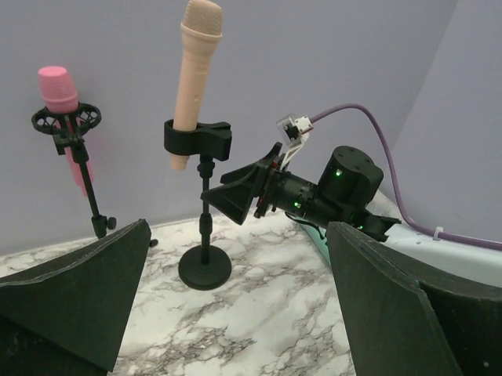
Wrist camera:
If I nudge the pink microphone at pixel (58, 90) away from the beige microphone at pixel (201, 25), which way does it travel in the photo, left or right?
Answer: Left
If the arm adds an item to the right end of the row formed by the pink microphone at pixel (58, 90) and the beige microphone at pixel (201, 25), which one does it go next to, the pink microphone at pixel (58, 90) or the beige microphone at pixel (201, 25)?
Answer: The beige microphone
